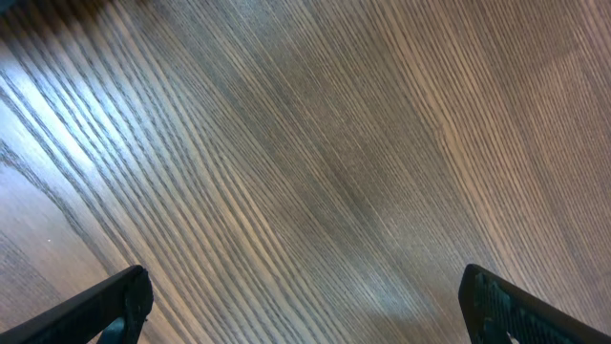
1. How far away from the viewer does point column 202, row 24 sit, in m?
Estimated at 0.177 metres.
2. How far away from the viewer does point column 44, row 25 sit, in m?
Estimated at 0.174 metres.
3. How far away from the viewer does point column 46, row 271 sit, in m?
Estimated at 0.207 metres.
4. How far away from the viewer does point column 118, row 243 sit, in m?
Estimated at 0.205 metres.
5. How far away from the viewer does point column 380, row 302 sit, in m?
Estimated at 0.223 metres.
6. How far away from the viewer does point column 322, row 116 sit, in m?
Estimated at 0.192 metres.
